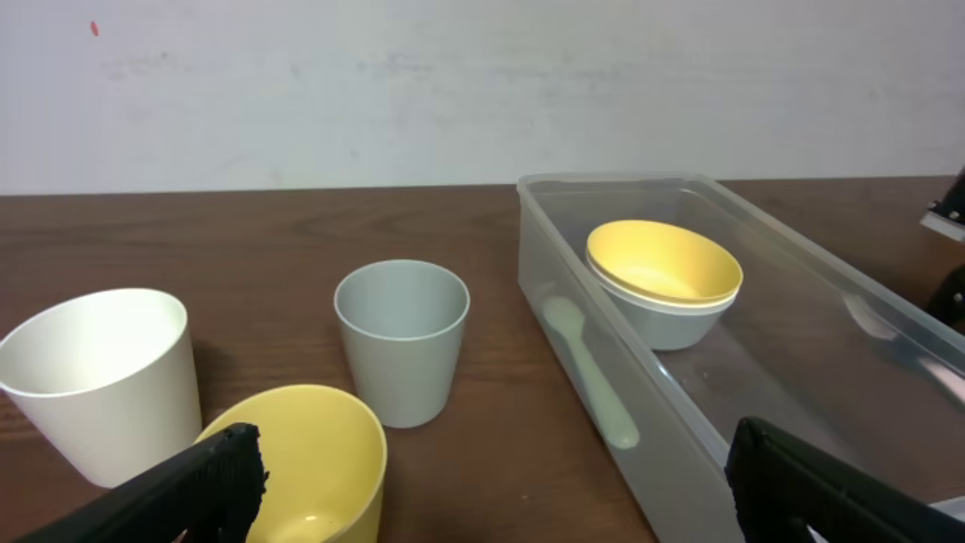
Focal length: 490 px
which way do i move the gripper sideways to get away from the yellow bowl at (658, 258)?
left

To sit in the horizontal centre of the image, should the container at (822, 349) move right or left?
left

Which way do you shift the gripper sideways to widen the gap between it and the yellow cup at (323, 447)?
right

